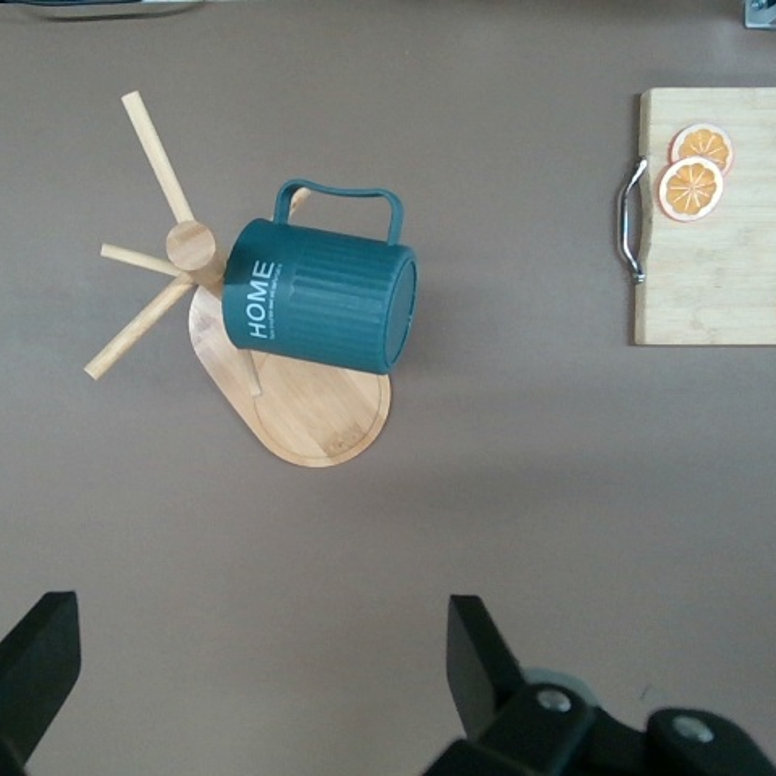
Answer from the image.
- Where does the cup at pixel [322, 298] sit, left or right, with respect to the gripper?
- Right.
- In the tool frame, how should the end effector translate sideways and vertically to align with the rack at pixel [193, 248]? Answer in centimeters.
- 4.3 cm to the left, 12.1 cm up.
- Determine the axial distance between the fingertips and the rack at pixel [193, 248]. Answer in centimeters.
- 15.3 cm.
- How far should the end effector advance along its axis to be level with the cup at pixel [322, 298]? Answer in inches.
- 7.6 in.
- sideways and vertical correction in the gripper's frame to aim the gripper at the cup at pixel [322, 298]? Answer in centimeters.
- 2.1 cm to the right, 9.9 cm up.
